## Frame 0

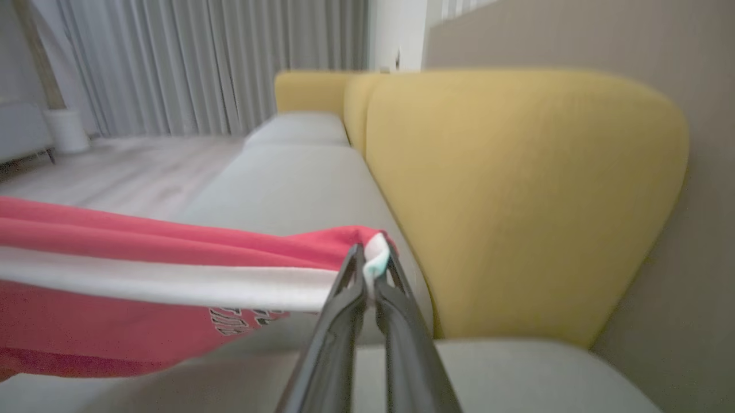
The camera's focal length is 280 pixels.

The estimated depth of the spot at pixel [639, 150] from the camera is 34.0 cm.
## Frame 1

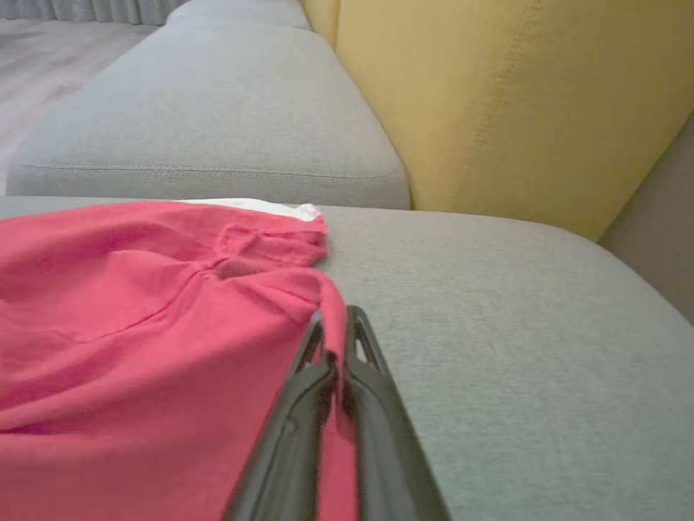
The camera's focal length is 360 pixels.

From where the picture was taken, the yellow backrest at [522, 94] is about 41.8 cm away.
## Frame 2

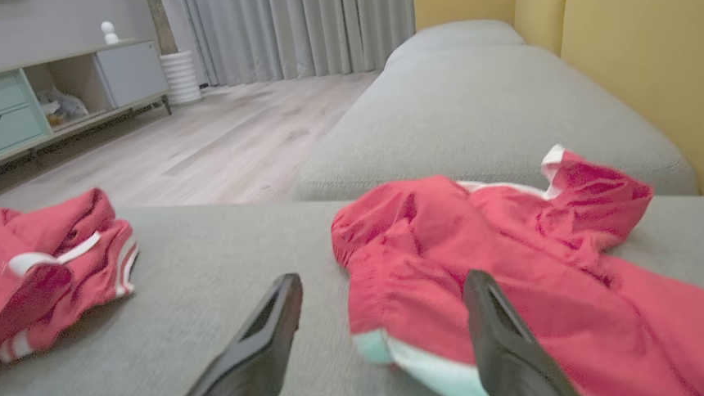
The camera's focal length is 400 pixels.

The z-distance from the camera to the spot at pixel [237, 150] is 199.5 cm.
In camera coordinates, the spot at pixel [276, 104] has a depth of 281.9 cm.
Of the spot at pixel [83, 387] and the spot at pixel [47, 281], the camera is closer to the spot at pixel [83, 387].
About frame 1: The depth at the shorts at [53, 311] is 17.4 cm.
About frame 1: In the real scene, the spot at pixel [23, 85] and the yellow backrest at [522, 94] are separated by 207.8 cm, point to point.
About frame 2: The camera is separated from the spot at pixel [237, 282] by 28.3 cm.
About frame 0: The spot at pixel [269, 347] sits 39.0 cm from the camera.
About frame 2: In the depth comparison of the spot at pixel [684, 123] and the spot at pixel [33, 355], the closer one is the spot at pixel [33, 355].
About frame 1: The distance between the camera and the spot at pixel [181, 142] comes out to 47.3 cm.
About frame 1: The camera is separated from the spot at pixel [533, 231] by 39.6 cm.
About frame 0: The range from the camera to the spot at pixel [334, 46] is 294.6 cm.
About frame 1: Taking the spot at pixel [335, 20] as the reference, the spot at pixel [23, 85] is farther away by 22.1 cm.
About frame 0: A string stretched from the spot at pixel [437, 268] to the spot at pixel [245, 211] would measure 44.1 cm.
